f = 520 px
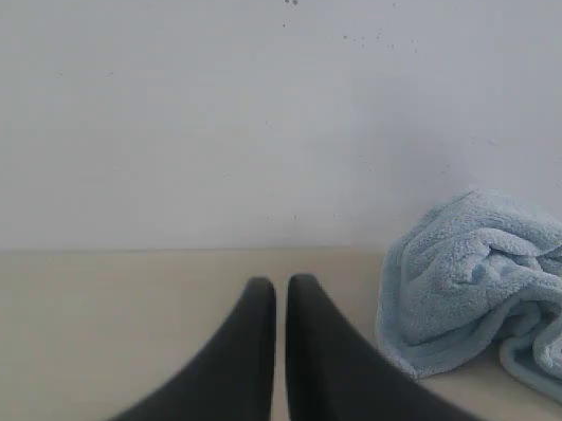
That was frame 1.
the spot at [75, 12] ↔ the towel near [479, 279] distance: 51.8 centimeters
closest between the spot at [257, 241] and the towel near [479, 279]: The towel near [479, 279]
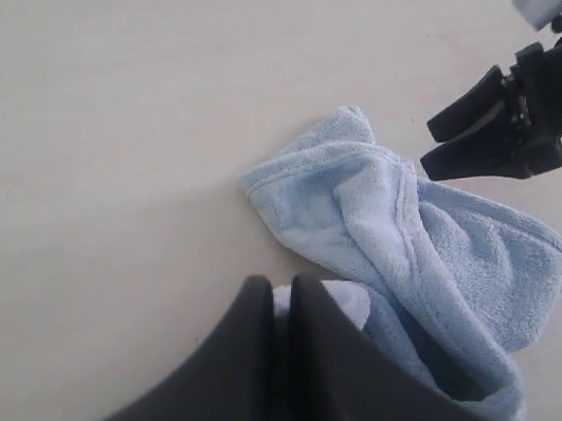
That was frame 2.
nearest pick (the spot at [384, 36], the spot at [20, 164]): The spot at [20, 164]
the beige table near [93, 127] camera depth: 50.5 centimeters
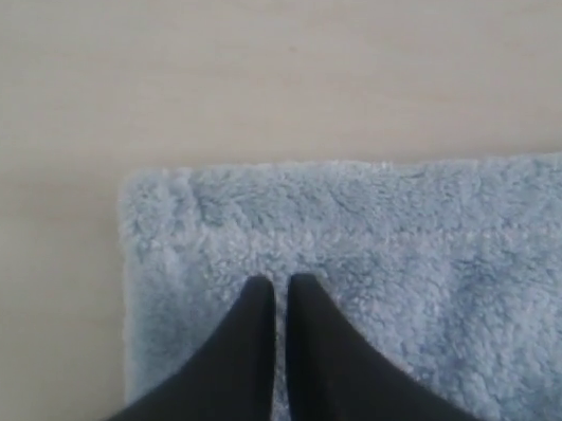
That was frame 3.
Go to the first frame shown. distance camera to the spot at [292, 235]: 71.8 centimeters
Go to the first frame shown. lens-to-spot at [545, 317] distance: 47.5 centimeters
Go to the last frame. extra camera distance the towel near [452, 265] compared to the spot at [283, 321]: 4.6 centimeters
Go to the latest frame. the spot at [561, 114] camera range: 16.7 centimeters
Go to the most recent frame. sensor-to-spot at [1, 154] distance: 15.8 centimeters
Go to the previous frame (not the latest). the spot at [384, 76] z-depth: 58.7 centimeters
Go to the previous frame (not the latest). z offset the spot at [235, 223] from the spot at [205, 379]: 39.3 centimeters
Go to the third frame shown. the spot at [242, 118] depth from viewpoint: 16.3 centimeters
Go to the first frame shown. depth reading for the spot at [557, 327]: 45.8 centimeters
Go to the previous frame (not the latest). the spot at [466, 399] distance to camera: 38.2 centimeters
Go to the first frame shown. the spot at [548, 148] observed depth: 68.2 centimeters
